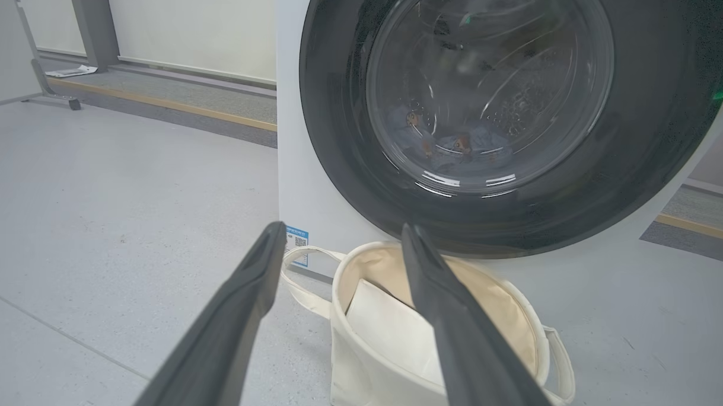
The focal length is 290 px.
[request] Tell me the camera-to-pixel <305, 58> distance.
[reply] Around 39.5 cm
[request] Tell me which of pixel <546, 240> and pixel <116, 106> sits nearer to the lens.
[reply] Pixel <546, 240>
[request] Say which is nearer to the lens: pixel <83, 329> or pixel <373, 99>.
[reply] Pixel <373, 99>
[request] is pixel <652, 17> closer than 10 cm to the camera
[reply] No
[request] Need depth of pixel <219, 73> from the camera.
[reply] Around 169.7 cm
